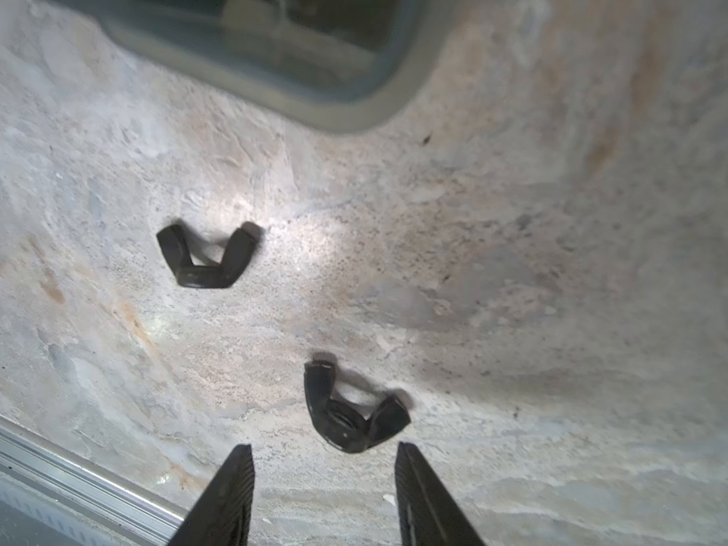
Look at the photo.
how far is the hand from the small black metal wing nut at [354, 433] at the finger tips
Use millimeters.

Roughly 30 mm

